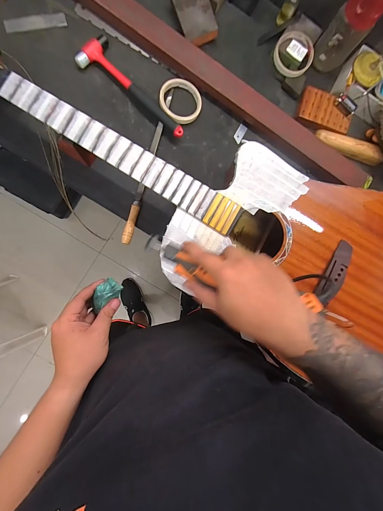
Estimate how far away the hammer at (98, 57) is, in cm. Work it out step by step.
Edges: (92, 39), (176, 138)
Actual size parallel to the image plane ~ 27.3 cm
Apparent size = sqrt((176 - 92)**2 + (138 - 39)**2) = 130 px
Focal length ~ 230 px
Depth = focal length * actual size / apparent size = 230 * 27.3 / 130 = 48.3 cm
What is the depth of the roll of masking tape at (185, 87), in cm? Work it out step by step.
Edges: (180, 78), (180, 124)
Actual size parallel to the image plane ~ 9.9 cm
Apparent size = 124 - 78 = 46 px
Depth = focal length * actual size / apparent size = 230 * 9.9 / 46 = 49.5 cm
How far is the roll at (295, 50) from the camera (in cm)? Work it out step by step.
Edges: (293, 30), (293, 78)
Actual size parallel to the image plane ~ 10.5 cm
Apparent size = 78 - 30 = 48 px
Depth = focal length * actual size / apparent size = 230 * 10.5 / 48 = 50.3 cm
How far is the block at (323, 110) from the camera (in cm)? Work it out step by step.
Edges: (298, 103), (350, 123)
Actual size parallel to the image plane ~ 12.6 cm
Apparent size = sqrt((350 - 298)**2 + (123 - 103)**2) = 56 px
Depth = focal length * actual size / apparent size = 230 * 12.6 / 56 = 51.8 cm
